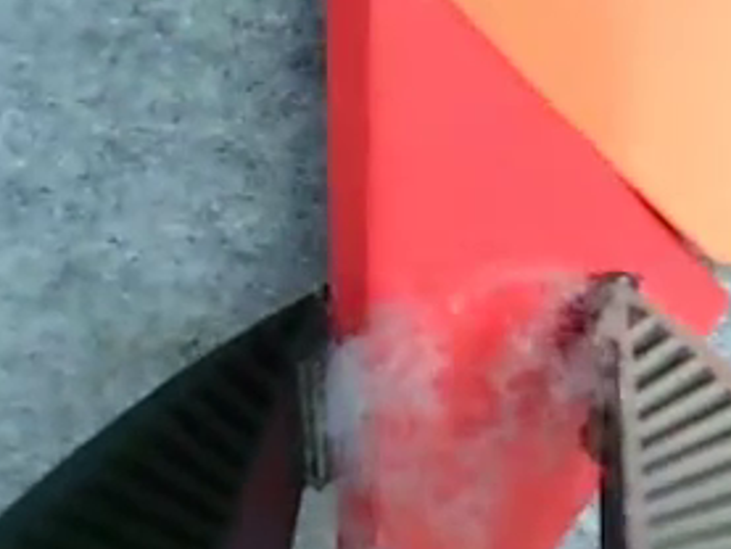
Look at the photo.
how far between the orange parallelogram at x=700, y=96 and the spot at pixel x=9, y=104
A. 2.5 inches B. 6.0 inches C. 3.9 inches D. 9.2 inches
A
Depth to the orange parallelogram at x=700, y=96, please.
A. 2.7 inches B. 4.1 inches C. 1.8 inches D. 1.2 inches
B
Range to the spot at pixel x=626, y=40?
A. 3.9 inches B. 12.8 inches C. 2.2 inches D. 7.1 inches
A
please estimate depth for the spot at pixel x=668, y=246
A. 4.5 inches B. 2.6 inches C. 1.5 inches D. 0.8 inches
A
The spot at pixel x=270, y=146 is how far from the camera?
A. 8.4 inches B. 4.5 inches
B
How far does the spot at pixel x=9, y=104 lie from the point of view of this shot?
A. 7.5 inches B. 12.7 inches C. 21.6 inches D. 4.4 inches
D
How far away from the viewer does the spot at pixel x=80, y=508 sit?
A. 3.9 inches B. 7.8 inches
A
Camera-to-spot at pixel x=48, y=315 range?
A. 3.1 inches B. 5.1 inches C. 8.4 inches
B
